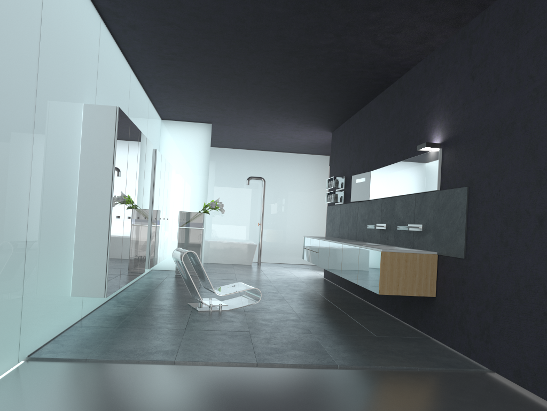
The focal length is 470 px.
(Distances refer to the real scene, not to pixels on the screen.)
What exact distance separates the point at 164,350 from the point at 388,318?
371 cm

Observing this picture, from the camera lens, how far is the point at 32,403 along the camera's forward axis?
10.8ft

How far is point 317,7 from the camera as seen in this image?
536 centimetres

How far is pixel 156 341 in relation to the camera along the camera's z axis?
5.05 meters

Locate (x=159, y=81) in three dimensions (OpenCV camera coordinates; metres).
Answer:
(-2.08, -2.44, 8.63)

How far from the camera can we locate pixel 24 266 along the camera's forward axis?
408 centimetres

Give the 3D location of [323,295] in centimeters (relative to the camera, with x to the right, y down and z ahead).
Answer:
(97, 154, 920)

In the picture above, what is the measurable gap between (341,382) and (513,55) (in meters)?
3.51

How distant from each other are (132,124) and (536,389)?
214 inches

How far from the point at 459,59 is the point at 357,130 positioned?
14.2ft

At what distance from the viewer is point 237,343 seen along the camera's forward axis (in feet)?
16.9

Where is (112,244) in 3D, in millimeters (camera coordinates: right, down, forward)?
(-1900, 341, 5586)

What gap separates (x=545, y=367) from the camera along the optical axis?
12.8 feet

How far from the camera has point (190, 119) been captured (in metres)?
11.8

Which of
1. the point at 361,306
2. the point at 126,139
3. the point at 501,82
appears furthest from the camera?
the point at 361,306

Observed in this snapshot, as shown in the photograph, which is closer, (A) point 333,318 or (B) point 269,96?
(A) point 333,318

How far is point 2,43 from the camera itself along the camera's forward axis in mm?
3455

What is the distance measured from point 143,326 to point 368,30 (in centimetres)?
456

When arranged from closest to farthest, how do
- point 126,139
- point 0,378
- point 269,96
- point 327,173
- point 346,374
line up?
point 0,378
point 346,374
point 126,139
point 269,96
point 327,173

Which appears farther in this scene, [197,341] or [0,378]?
[197,341]

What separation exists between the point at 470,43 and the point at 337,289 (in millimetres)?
6013

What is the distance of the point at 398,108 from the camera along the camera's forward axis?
7648 mm

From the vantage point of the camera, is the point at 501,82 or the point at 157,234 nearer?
the point at 501,82
